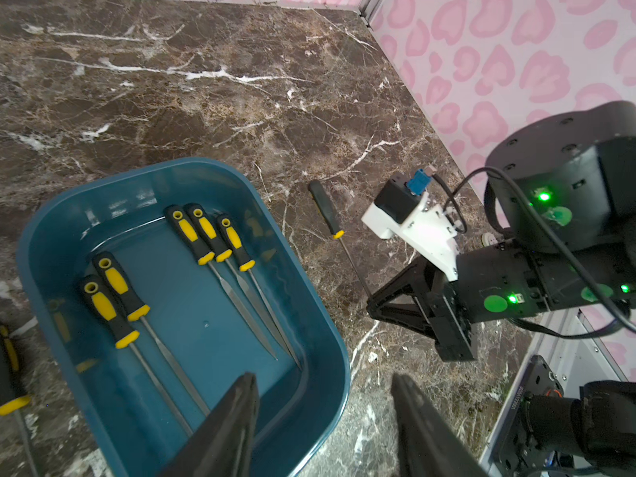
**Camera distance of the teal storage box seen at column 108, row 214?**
227 millimetres

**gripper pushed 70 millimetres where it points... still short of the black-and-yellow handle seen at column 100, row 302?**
yes

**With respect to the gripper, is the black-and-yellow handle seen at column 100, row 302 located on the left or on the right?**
left

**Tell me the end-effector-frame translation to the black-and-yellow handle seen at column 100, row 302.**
178 millimetres left, 51 millimetres down, 106 millimetres forward

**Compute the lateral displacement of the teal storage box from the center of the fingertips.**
183 millimetres left

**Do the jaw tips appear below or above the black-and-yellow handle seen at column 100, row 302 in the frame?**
below

